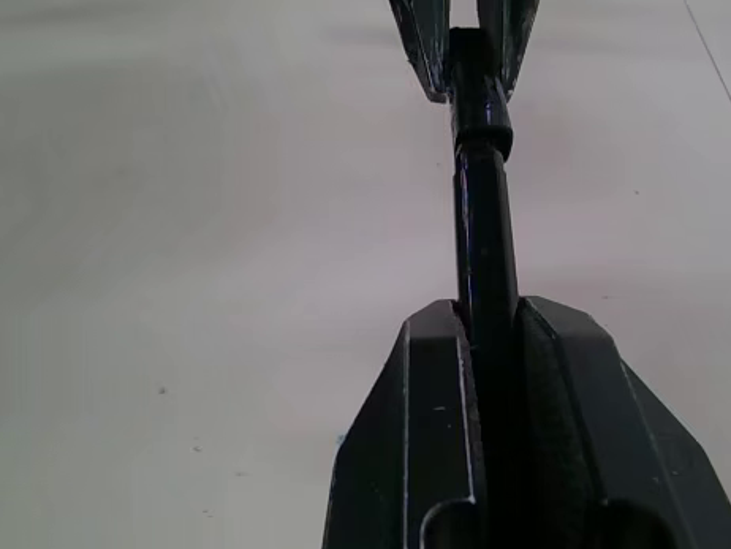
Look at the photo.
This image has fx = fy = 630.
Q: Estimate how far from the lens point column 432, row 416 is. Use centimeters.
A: It's 6.4 cm away.
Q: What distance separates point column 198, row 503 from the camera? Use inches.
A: Close to 7.4 in.
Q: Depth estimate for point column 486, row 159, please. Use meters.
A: Point column 486, row 159 sits about 0.106 m away.
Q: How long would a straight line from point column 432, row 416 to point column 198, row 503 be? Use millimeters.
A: Straight line: 148 mm.
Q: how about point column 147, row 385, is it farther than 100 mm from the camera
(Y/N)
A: Y
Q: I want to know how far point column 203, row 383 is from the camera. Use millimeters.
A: Around 208 mm.
